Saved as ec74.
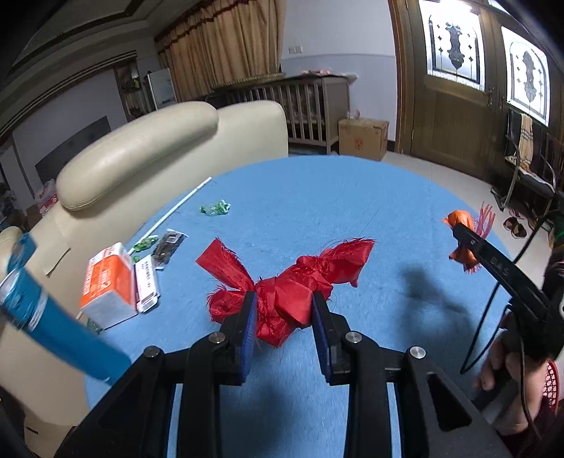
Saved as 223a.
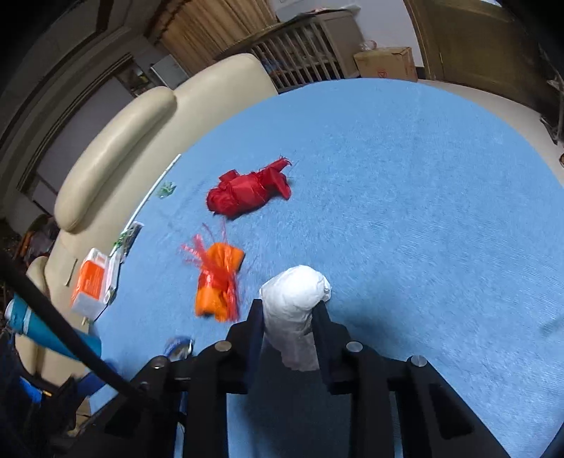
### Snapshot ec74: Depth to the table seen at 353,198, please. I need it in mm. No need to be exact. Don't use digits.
Four hundred thirty-six millimetres.

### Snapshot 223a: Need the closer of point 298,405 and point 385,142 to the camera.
Point 298,405.

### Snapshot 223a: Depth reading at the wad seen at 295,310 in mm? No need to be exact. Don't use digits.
One hundred four millimetres.

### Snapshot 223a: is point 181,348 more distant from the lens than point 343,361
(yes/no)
Yes.

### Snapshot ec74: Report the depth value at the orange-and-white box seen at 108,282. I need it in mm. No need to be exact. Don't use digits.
Two hundred forty-six millimetres.

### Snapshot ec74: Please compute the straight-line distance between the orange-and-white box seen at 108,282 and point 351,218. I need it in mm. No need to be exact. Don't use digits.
Four hundred twenty-eight millimetres.

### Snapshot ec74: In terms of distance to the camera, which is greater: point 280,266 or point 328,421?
Point 280,266.

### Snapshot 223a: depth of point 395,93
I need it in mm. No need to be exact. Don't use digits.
Two hundred forty-nine millimetres.

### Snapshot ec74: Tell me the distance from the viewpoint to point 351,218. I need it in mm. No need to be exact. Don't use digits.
Three hundred eighty-seven millimetres.

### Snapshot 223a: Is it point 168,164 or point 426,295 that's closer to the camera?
Point 426,295.

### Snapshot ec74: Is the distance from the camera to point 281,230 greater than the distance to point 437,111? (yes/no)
No.

